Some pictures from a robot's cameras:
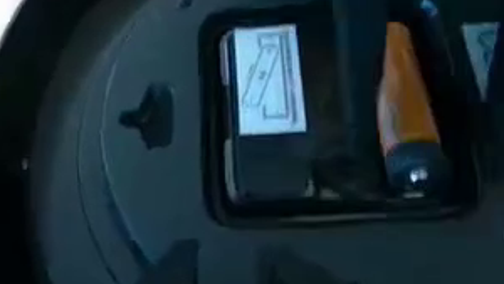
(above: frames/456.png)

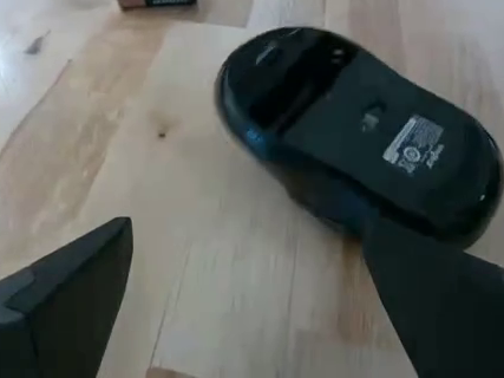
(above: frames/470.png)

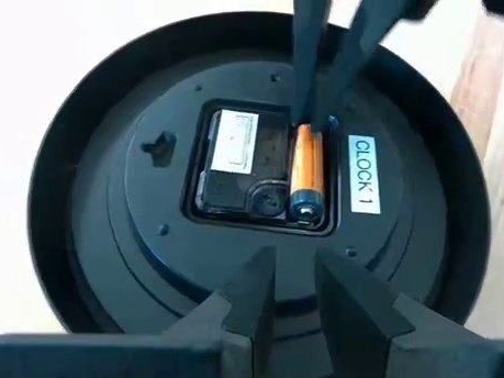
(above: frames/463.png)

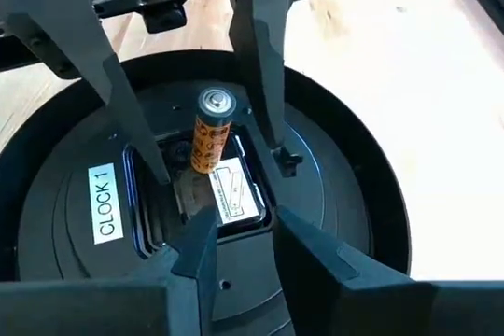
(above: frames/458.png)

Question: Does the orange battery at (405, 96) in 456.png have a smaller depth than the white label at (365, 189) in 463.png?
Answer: Yes.

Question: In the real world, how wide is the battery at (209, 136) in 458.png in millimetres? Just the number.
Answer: 14

